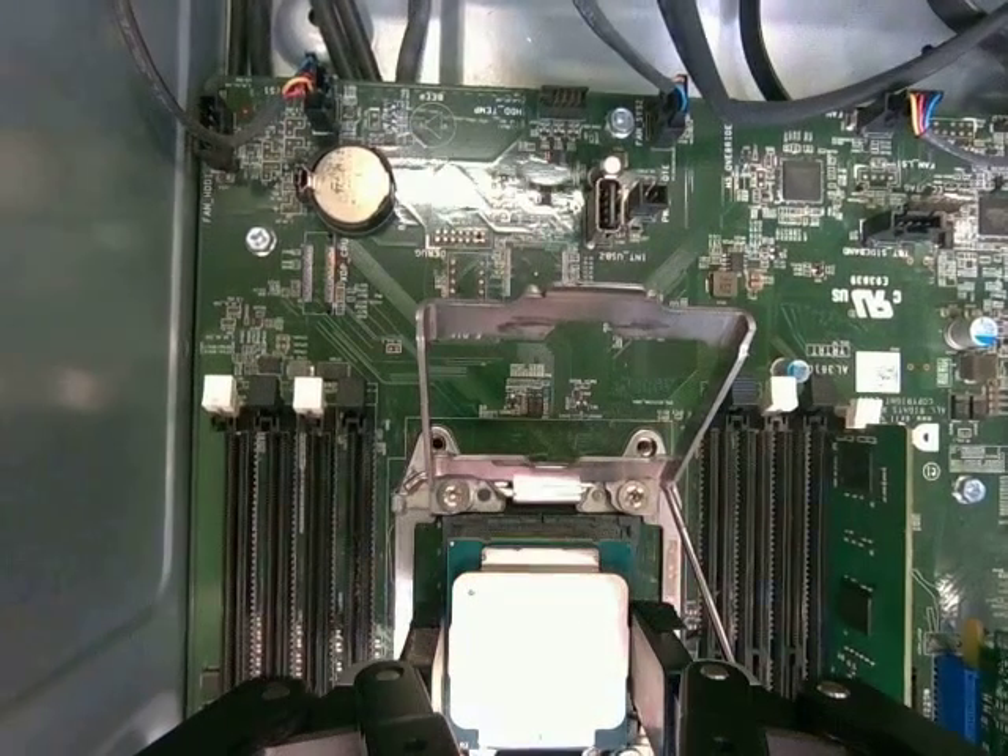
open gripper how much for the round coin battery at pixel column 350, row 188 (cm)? 2.2cm.
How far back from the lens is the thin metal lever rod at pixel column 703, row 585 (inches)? 6.6in.
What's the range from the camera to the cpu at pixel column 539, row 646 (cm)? 15.0cm.
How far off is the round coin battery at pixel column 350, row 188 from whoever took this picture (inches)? 6.3in.
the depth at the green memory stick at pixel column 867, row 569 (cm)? 15.1cm.
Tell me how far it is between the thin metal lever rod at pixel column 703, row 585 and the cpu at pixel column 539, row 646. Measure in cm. 5.0cm.
